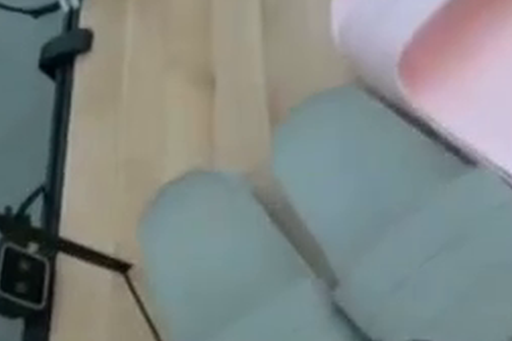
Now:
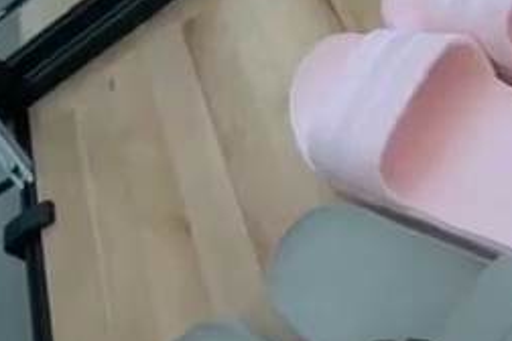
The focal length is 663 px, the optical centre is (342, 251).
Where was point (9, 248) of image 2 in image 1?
[42, 66]
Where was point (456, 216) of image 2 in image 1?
[456, 124]
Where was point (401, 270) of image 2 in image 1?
[392, 162]
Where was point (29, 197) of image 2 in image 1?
[71, 22]
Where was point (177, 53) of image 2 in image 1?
out of view
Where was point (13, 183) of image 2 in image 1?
[59, 6]
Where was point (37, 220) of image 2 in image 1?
[74, 45]
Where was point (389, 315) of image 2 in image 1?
[370, 200]
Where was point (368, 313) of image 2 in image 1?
[353, 193]
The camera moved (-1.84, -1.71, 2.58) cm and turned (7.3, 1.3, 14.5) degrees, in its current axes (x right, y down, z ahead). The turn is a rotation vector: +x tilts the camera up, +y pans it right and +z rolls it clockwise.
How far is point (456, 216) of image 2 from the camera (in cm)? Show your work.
Same point in image 1: (456, 124)
Lens distortion: small
With the camera's turn undone = (456, 124) rotated by (-7.3, -1.3, -14.5) degrees = (415, 187)
Shift in x = 415 - 456 = -41 px
Pixels from centre = 415 - 342 = 73 px
Depth = (focal length * move right - pixels from centre * move ahead) / shift = (663 * (-1.84) - 73 * 2.58) / (-41) = (-1219.92 - 188.34) / (-41) = -1408.26 / (-41) = 34.3 cm
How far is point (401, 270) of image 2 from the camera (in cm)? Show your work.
Same point in image 1: (392, 162)
Lens distortion: small
With the camera's turn undone = (392, 162) rotated by (-7.3, -1.3, -14.5) degrees = (364, 239)
Shift in x = 364 - 401 = -37 px
Pixels from centre = 364 - 342 = 22 px
Depth = (focal length * move right - pixels from centre * move ahead) / shift = (663 * (-1.84) - 22 * 2.58) / (-37) = (-1219.92 - 56.76) / (-37) = -1276.68 / (-37) = 34.5 cm
